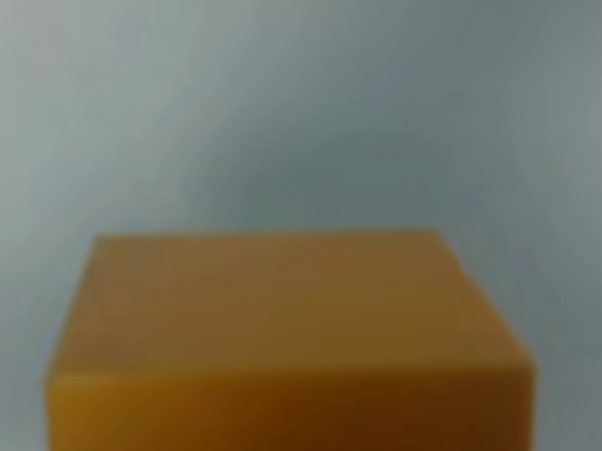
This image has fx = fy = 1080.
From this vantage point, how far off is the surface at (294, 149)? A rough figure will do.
Roughly 0.19 m
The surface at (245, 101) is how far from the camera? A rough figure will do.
Roughly 0.19 m
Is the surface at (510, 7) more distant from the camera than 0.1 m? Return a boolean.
True
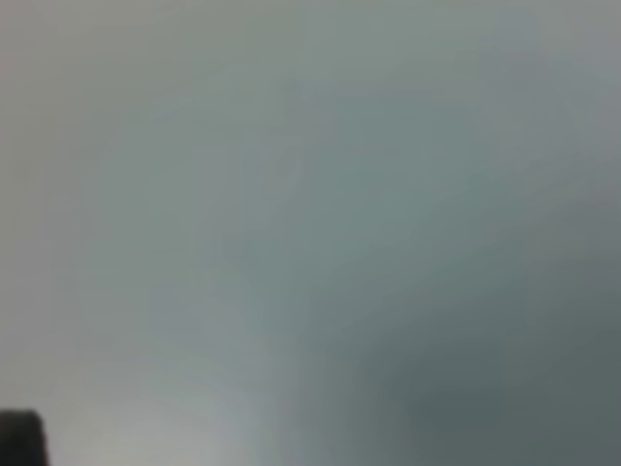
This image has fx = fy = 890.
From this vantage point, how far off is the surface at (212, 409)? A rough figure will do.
Roughly 0.32 m
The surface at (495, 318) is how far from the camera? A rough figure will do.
Roughly 0.32 m
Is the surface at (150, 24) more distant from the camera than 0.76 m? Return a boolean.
False
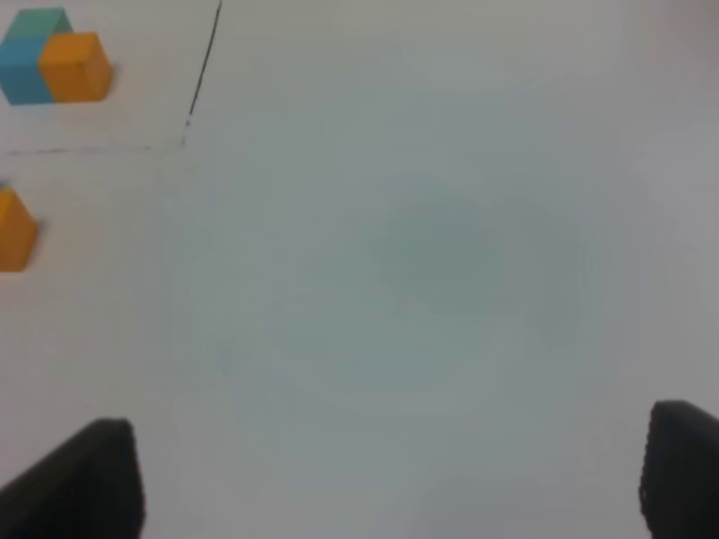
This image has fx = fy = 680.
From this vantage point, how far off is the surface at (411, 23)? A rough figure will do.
Roughly 0.62 m
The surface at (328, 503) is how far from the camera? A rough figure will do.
Roughly 0.35 m
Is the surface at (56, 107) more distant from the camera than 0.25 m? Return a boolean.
True
